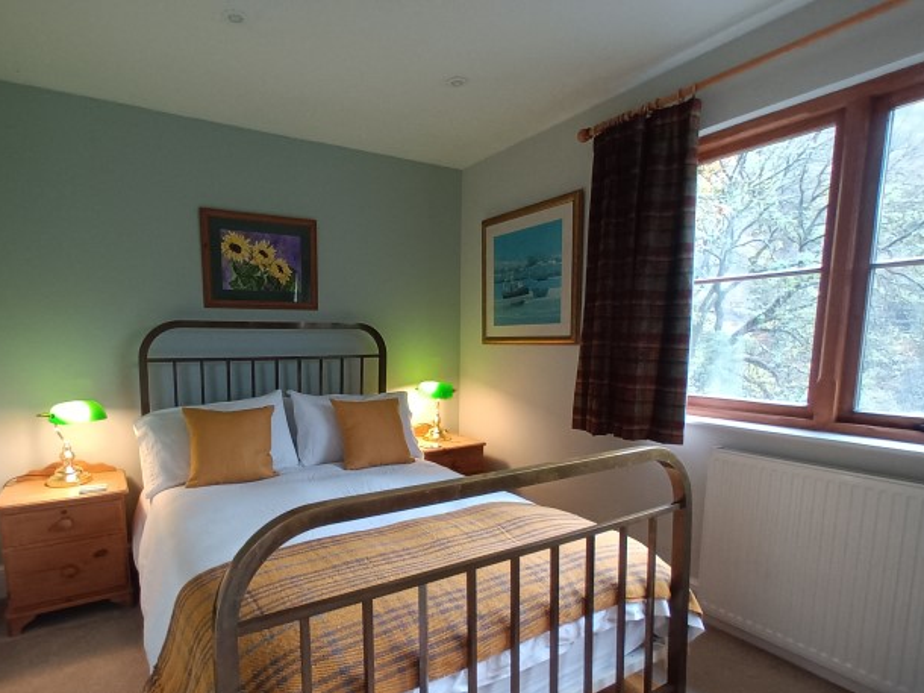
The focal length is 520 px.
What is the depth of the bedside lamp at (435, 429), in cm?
333.0
